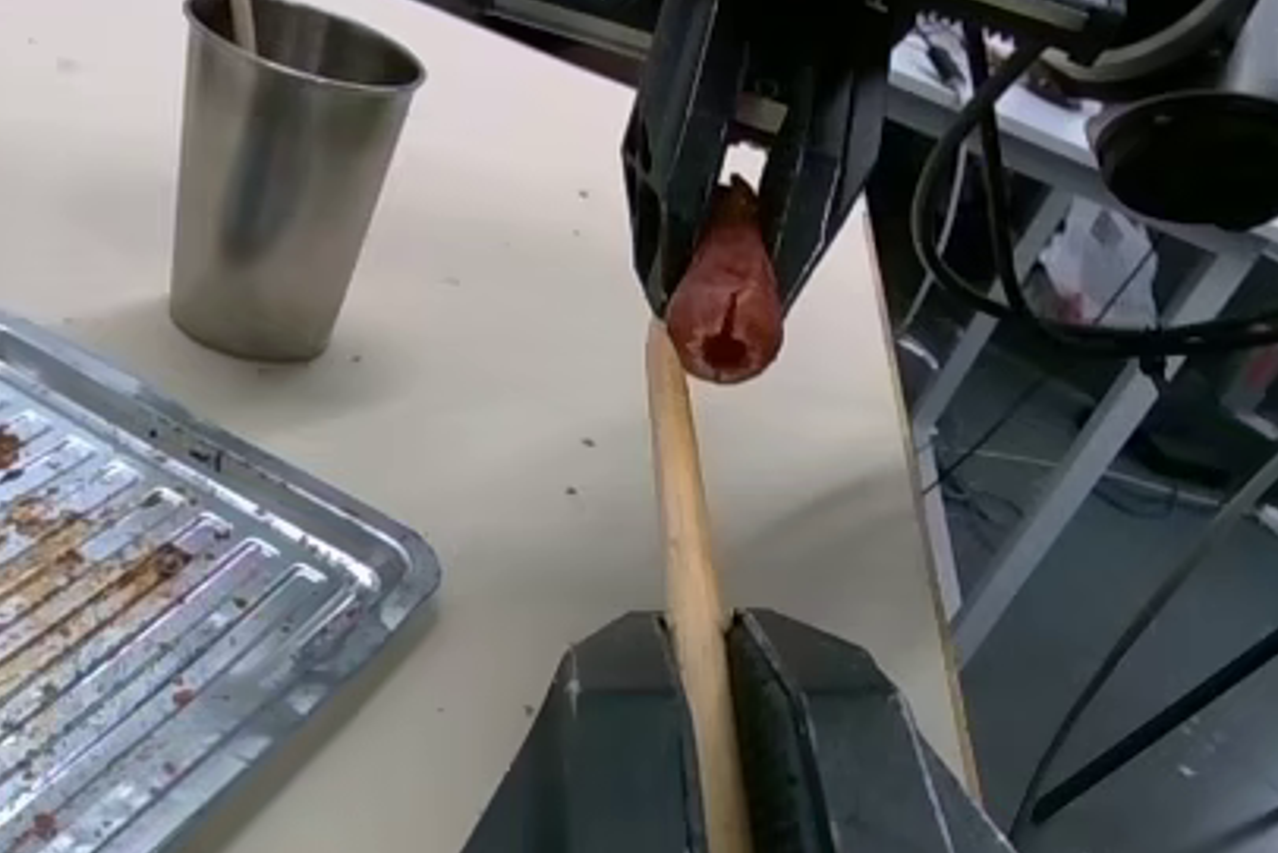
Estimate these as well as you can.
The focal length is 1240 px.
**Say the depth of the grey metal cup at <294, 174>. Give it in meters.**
around 0.329 meters

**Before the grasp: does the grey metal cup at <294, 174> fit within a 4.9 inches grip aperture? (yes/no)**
yes

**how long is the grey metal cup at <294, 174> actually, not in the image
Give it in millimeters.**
around 102 millimeters

